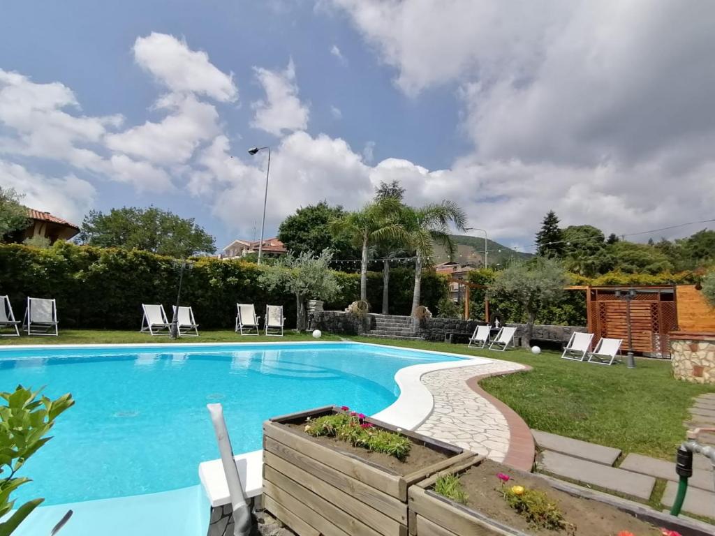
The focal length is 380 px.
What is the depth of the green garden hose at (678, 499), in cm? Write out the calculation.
Edges: (685, 477), (674, 516)
True size: about 16.3 cm
Apparent size = sqrt((685 - 674)^2 + (516 - 477)^2) = 41 px
Depth = focal length * true size / apparent size = 380 * 16.3 / 41 = 151.1 cm
